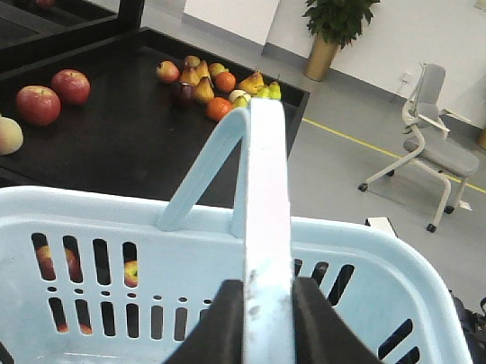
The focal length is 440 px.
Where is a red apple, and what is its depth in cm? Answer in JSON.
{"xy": [71, 84], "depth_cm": 114.6}
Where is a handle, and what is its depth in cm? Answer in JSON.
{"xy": [261, 215], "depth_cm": 12.5}
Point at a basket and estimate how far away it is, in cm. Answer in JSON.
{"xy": [76, 337], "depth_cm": 31.4}
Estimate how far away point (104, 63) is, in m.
1.518
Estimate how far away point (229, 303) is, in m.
0.099
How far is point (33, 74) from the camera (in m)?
1.154
